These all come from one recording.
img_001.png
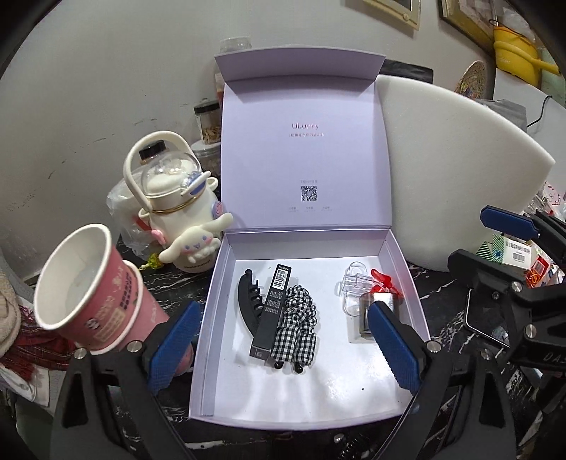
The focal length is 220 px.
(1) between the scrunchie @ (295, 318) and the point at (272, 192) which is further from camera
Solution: The point at (272, 192) is farther.
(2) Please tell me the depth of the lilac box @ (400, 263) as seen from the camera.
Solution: The camera is 236 mm from the lilac box @ (400, 263).
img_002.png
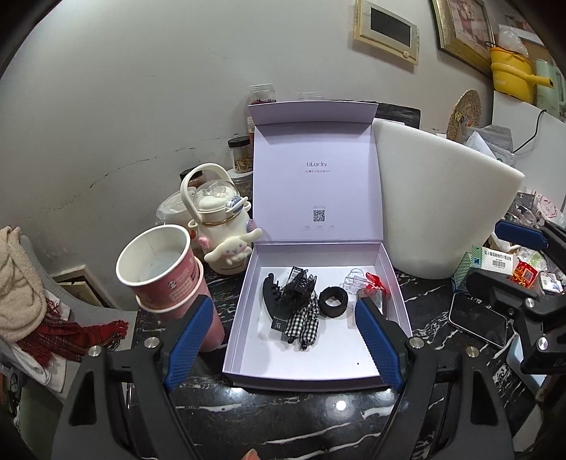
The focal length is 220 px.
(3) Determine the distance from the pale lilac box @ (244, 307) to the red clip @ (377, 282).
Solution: They're about 200 mm apart.
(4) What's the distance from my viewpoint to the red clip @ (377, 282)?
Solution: It's 301 mm away.
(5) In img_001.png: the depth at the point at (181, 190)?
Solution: Roughly 209 mm.
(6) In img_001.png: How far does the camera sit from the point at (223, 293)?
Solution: The point at (223, 293) sits about 252 mm away.
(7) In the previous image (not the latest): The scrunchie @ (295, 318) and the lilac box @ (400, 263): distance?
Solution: My estimate is 143 mm.
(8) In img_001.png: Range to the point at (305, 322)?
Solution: 222 mm.
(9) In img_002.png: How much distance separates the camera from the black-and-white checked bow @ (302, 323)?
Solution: Around 270 mm.
